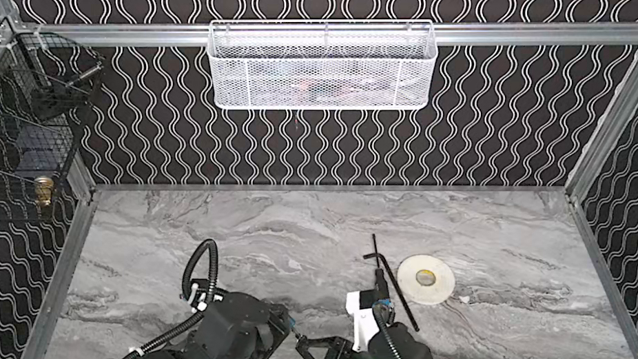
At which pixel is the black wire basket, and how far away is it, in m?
(6, 156), 0.950 m
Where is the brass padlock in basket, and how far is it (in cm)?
(43, 182), 82.4 cm
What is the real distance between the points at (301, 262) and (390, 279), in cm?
18.9
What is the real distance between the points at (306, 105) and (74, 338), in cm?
61.9
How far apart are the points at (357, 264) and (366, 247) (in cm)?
5.3
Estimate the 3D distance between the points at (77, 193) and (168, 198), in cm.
23.3
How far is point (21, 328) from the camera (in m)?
1.001
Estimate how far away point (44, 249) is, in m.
1.087
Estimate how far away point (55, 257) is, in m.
1.140
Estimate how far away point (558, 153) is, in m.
1.181
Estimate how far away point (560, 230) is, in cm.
115.4
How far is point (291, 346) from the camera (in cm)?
77.0
